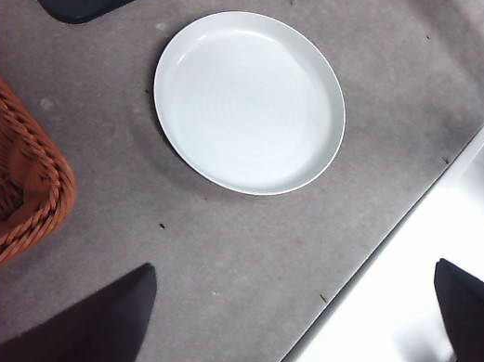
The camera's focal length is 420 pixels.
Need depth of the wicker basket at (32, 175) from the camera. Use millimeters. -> 292
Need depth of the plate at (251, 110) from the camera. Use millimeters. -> 413
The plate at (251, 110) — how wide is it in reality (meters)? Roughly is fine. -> 0.19
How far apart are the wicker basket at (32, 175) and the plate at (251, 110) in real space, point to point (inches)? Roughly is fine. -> 8
